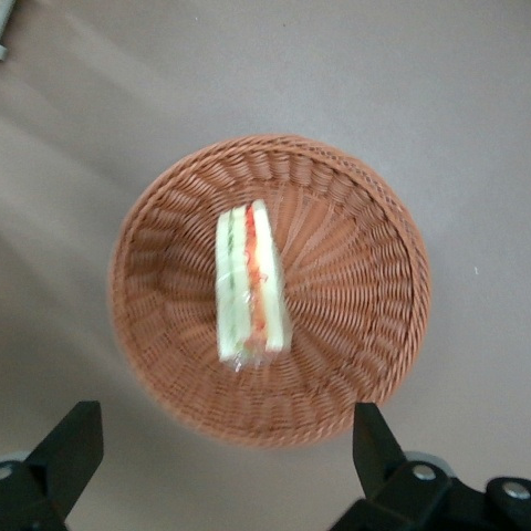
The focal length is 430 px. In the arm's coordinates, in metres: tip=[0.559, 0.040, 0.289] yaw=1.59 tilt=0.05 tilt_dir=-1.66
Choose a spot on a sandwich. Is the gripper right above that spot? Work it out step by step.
Sandwich: at (252, 283)
Going straight down, the gripper lands at: (258, 299)
Offset right in the image ≈ -0.006 m
Offset up in the image ≈ 0.011 m
Image right, in the arm's axes = (cos(yaw), sin(yaw)) = (cos(1.59), sin(1.59)) = (-0.019, 1.000)
Image up, in the arm's axes = (-sin(yaw), cos(yaw)) = (-1.000, -0.019)
Move = offset right × image right + offset up × image up = -0.006 × (-0.019, 1.000) + 0.011 × (-1.000, -0.019) = (-0.011, -0.006) m
Goal = tip + move = (0.559, 0.040) + (-0.011, -0.006) = (0.548, 0.034) m
Distance to move = √((-0.011)² + (-0.006)²) = 0.013 m
Lined up (within 0.02 m)? 0.013 < 0.02, so yes
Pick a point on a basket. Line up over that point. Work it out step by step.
Basket: at (383, 331)
Going straight down, the gripper lands at: (258, 299)
Offset right in the image ≈ 0.117 m
Offset up in the image ≈ -0.047 m
Image right, in the arm's axes = (cos(yaw), sin(yaw)) = (cos(1.59), sin(1.59)) = (-0.019, 1.000)
Image up, in the arm's axes = (-sin(yaw), cos(yaw)) = (-1.000, -0.019)
Move = offset right × image right + offset up × image up = 0.117 × (-0.019, 1.000) + (-0.047) × (-1.000, -0.019) = (0.045, 0.118) m
Goal = tip + move = (0.559, 0.040) + (0.045, 0.118) = (0.604, 0.158) m
Distance to move = √(0.045² + 0.118²) = 0.126 m
Already lined up (within 0.02 m)? 0.126 ≥ 0.02, so no
